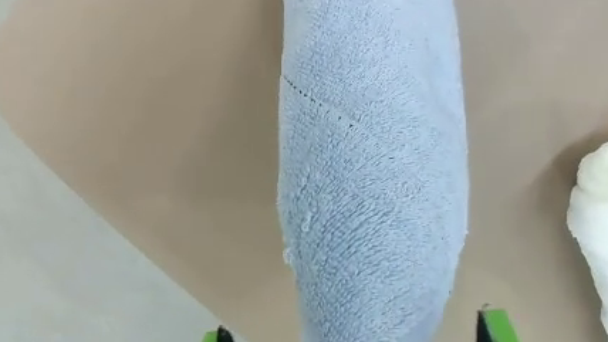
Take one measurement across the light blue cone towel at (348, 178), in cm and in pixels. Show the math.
Actual size: about 5.7 cm
Endpoints: (279, 178), (468, 178)
Size in the image = 468 - 279 = 189 px
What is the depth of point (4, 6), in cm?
105.9
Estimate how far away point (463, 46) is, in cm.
25.7
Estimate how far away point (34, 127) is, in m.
0.28
